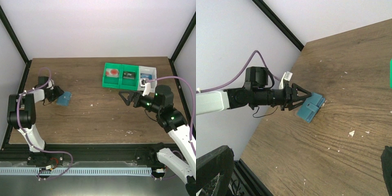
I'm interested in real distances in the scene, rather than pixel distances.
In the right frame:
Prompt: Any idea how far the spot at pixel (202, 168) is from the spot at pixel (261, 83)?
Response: Close to 458 mm.

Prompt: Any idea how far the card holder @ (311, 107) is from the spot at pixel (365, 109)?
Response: Close to 192 mm.

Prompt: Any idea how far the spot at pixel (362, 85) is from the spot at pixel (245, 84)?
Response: Close to 371 mm.

